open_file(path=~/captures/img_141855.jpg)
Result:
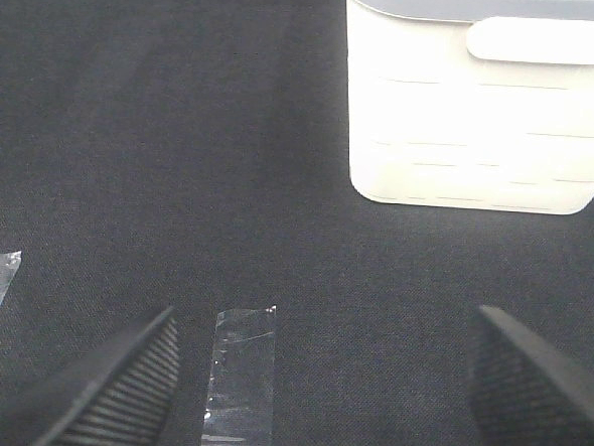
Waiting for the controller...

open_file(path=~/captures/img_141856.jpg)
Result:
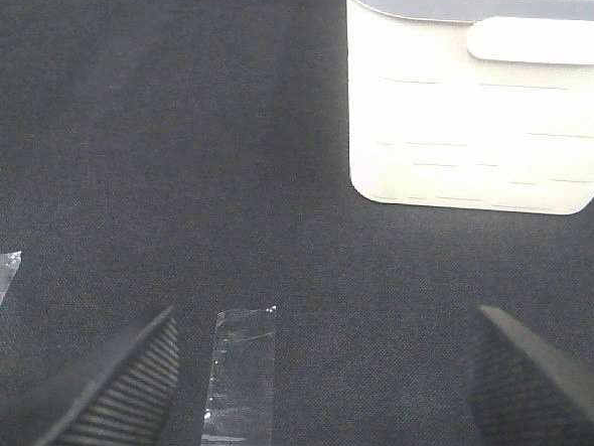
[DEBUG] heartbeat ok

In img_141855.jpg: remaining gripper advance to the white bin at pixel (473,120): 9 in
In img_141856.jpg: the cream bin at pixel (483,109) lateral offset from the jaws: 4 in to the right
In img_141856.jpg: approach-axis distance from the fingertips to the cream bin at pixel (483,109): 9 in
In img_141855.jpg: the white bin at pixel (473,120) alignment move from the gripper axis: 4 in to the right, 0 in up
